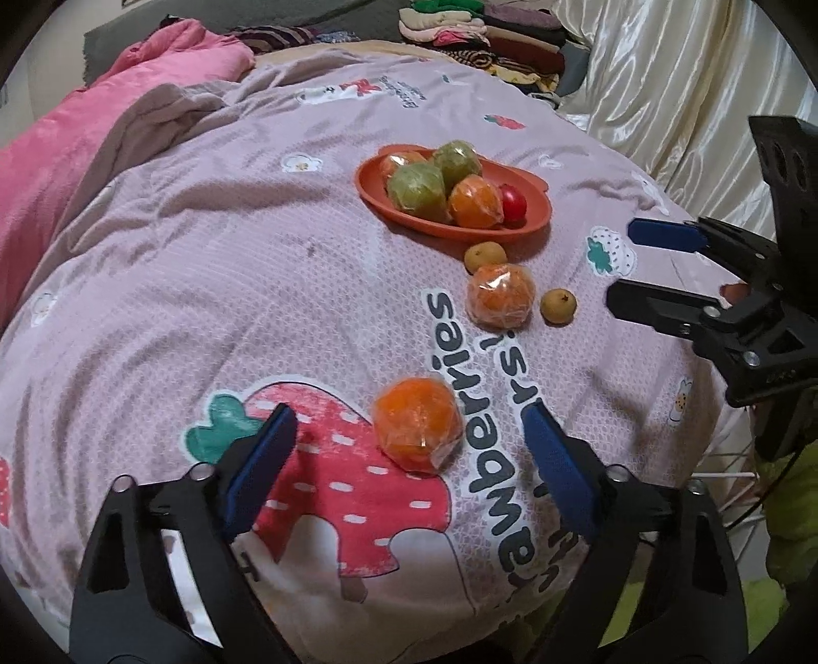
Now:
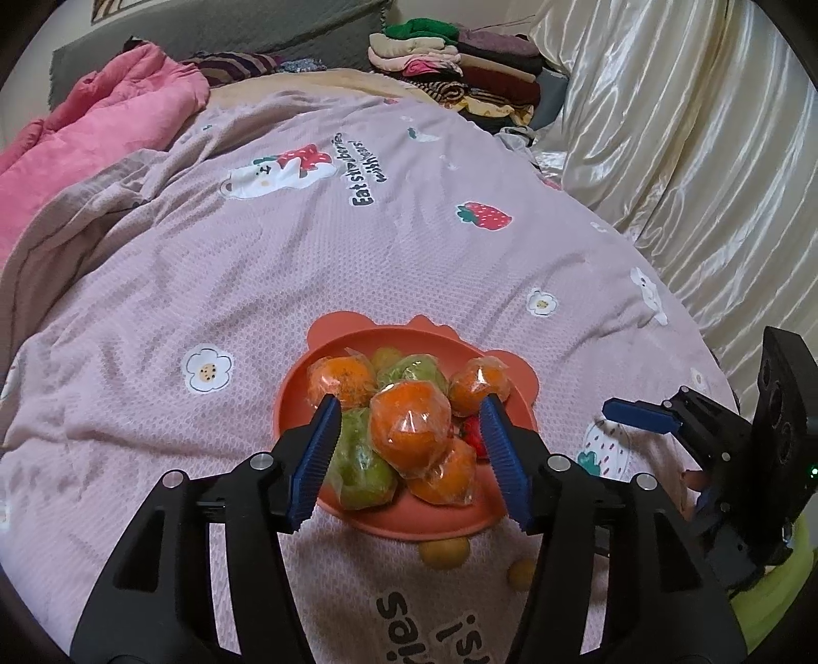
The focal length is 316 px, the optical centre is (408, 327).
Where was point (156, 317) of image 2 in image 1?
[258, 145]
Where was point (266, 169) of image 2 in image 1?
[331, 89]
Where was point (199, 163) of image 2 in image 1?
[271, 88]
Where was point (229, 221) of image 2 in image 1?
[309, 110]
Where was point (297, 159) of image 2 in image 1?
[354, 86]
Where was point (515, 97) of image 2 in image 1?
[540, 67]
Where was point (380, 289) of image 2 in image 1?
[428, 140]
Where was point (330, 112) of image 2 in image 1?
[374, 64]
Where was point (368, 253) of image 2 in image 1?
[418, 126]
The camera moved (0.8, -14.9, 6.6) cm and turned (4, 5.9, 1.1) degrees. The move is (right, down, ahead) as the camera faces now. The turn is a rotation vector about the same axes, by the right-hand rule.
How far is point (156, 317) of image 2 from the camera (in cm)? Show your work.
Same point in image 1: (258, 145)
Lens distortion: too large to triangulate
Depth ≈ 17.2 cm
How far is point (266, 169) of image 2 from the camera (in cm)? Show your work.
Same point in image 1: (331, 89)
Lens distortion: too large to triangulate
Depth ≈ 33.2 cm
